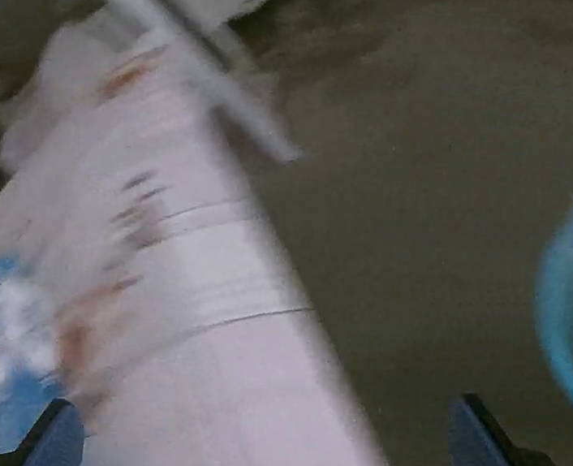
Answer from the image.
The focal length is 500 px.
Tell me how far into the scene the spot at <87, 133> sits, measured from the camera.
approximately 47 centimetres
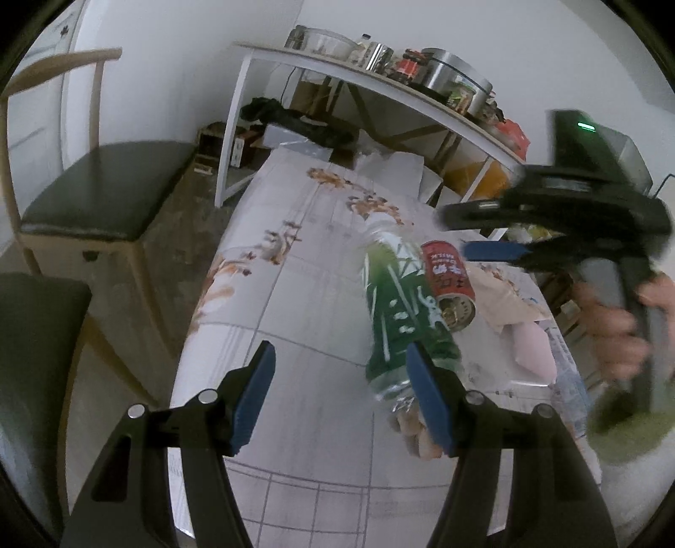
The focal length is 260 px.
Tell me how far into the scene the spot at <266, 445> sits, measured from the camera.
approximately 13 centimetres
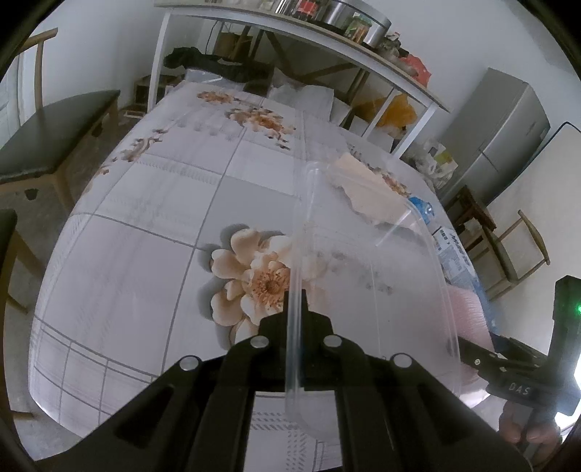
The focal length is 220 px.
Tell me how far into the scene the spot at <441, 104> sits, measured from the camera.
approximately 54 centimetres
